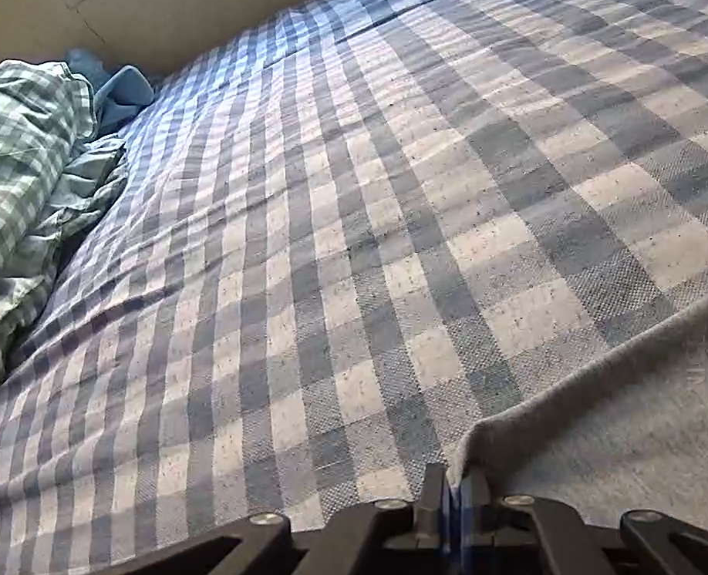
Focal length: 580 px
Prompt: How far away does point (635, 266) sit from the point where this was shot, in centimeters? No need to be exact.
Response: 19cm.

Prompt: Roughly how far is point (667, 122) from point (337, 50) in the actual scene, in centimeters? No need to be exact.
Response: 40cm.

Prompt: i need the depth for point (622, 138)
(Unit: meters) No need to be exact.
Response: 0.25m.

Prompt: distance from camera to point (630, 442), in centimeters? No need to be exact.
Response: 15cm.

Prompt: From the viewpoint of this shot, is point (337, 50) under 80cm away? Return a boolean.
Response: True

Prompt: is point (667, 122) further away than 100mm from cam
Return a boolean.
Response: True

